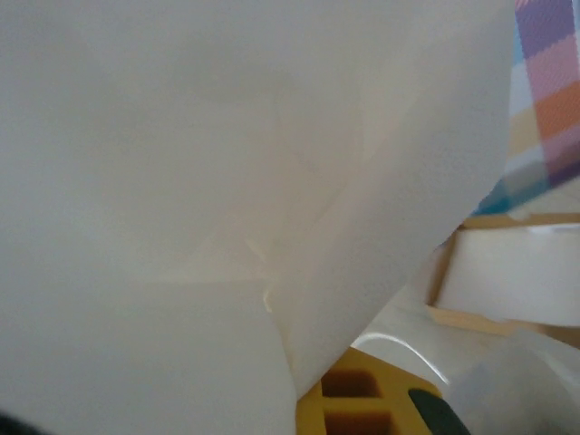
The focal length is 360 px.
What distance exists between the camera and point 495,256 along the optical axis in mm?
622

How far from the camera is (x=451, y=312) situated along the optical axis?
55.8 centimetres

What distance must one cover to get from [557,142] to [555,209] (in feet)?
0.507

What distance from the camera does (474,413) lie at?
31.0cm

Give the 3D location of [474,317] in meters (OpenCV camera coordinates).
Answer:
(0.288, 0.151, 0.539)

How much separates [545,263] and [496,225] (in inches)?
4.59

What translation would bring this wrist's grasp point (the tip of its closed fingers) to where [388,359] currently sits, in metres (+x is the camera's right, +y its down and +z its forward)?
(0.176, 0.208, 0.520)

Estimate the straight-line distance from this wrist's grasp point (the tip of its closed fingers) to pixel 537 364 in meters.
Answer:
0.300

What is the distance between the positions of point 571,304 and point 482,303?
0.370ft

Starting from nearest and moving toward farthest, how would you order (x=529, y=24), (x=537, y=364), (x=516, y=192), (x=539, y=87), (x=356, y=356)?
(x=356, y=356)
(x=537, y=364)
(x=529, y=24)
(x=539, y=87)
(x=516, y=192)

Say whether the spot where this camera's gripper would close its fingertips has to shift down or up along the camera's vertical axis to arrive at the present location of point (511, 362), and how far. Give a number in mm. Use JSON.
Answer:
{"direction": "down", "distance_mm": 87}

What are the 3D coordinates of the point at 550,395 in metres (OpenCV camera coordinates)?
(0.235, 0.157, 0.314)

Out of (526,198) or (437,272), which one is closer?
(437,272)

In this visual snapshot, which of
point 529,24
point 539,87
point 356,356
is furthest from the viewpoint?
point 539,87

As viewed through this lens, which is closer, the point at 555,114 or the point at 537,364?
the point at 537,364

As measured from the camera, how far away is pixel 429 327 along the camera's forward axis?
61.8cm

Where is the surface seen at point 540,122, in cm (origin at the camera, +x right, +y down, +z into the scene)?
(49.9, -18.8, 69.1)

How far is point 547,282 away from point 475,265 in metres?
0.111

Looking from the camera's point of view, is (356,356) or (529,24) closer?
(356,356)

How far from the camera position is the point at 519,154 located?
72.1 centimetres

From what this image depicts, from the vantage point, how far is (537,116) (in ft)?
2.244

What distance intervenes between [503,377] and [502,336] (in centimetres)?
27.5

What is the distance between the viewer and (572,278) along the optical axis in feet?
1.720

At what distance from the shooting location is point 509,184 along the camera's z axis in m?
0.754

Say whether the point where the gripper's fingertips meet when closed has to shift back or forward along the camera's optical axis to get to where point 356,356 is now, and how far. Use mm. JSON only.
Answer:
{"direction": "back", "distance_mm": 18}

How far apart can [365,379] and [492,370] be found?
0.291 m

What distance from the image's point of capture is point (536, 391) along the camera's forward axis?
12.78 inches
